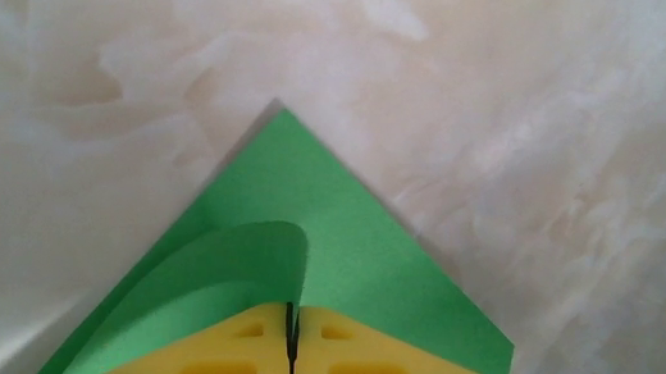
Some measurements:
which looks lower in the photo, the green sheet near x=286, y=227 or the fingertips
the fingertips
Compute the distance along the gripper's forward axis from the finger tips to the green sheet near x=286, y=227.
1.0 inches
